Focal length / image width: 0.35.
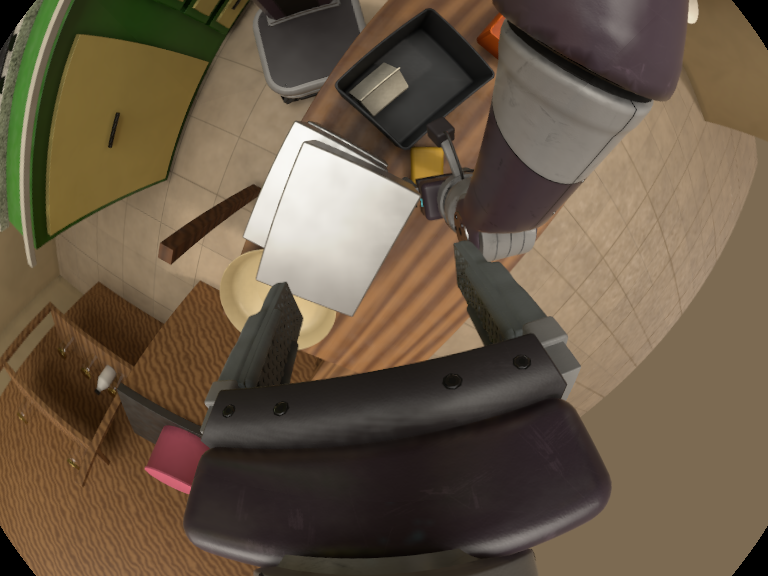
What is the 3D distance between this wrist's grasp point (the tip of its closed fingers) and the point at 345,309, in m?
0.182

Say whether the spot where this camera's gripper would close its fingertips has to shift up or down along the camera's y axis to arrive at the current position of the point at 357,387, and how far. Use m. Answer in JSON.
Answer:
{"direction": "down", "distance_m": 0.027}

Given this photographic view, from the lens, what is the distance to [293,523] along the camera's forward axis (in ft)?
0.116

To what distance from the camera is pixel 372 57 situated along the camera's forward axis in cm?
31.1

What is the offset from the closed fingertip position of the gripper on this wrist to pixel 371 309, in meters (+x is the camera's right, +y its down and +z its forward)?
(-0.023, 0.053, 0.476)

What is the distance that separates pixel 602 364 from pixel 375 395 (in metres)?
3.289

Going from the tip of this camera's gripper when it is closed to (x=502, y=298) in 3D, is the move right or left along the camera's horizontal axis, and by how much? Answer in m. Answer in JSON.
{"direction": "right", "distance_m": 0.050}

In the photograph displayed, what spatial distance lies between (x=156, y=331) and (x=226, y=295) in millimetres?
1630

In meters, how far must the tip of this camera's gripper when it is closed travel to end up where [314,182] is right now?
0.149

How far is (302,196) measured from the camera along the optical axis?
252 mm

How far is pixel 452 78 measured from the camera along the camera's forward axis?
1.215 feet

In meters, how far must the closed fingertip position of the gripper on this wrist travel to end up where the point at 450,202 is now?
0.148

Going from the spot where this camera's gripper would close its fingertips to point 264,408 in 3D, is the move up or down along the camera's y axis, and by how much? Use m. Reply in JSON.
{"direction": "down", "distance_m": 0.035}

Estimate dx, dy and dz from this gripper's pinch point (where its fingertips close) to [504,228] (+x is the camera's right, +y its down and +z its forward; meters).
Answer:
(0.088, -0.037, 0.016)

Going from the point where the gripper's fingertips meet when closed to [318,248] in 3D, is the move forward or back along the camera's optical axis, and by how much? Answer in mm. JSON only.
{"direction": "forward", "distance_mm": 130}

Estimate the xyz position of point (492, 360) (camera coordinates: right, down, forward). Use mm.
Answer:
(26, 18, 61)

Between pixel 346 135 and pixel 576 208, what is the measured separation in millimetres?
1501

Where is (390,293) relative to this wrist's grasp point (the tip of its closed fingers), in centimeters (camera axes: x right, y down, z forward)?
(2.1, 1.5, 45.5)

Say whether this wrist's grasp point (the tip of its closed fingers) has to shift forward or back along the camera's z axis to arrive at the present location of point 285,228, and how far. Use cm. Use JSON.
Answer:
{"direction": "forward", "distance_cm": 11.5}

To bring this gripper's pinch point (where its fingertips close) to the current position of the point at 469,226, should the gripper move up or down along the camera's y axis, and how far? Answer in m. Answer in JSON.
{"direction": "up", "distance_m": 0.046}
